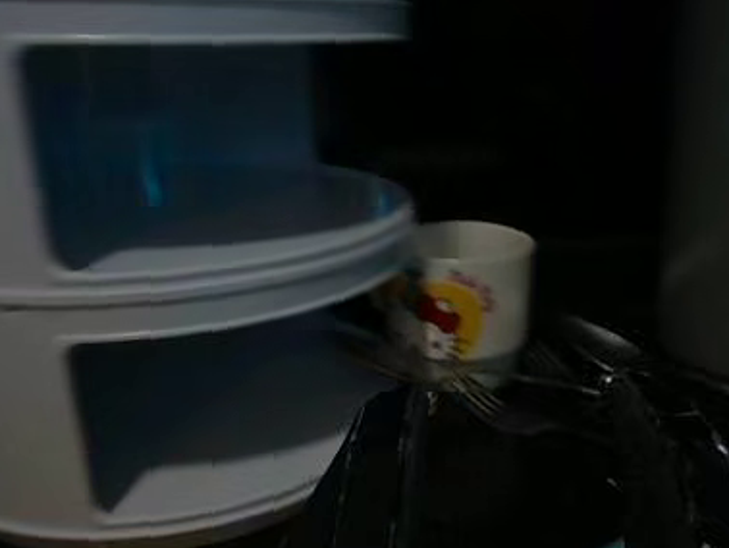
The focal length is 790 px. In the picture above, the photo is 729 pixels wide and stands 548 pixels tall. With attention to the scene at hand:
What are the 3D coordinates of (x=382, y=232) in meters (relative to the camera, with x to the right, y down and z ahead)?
(0.008, -0.017, 0.332)

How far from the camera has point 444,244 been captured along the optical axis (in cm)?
45.7

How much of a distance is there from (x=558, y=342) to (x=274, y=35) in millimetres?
267

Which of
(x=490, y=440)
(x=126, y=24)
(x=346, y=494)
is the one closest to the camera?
(x=346, y=494)

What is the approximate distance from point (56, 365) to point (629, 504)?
239 mm

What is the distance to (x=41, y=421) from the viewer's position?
0.29 meters

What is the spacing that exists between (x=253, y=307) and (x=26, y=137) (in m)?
0.09

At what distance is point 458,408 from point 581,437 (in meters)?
0.07

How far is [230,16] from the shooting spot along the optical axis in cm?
26.2

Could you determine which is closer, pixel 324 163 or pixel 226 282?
pixel 226 282

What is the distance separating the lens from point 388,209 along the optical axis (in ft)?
1.18

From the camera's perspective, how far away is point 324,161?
1.565ft

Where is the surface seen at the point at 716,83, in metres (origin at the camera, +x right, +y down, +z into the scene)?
(0.183, -0.100, 0.392)

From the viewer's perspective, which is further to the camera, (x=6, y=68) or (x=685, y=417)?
(x=6, y=68)

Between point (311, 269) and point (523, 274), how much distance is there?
15.5 centimetres

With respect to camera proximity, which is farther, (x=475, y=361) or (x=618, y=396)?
(x=475, y=361)

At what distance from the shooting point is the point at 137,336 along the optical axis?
28.0 centimetres

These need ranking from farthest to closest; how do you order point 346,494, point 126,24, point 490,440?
point 490,440
point 126,24
point 346,494

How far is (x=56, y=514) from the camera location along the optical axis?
0.31 metres

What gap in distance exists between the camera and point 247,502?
0.32m

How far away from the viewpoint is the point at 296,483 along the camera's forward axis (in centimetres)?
32.9

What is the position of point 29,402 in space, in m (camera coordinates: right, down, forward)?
(-0.117, 0.046, 0.290)
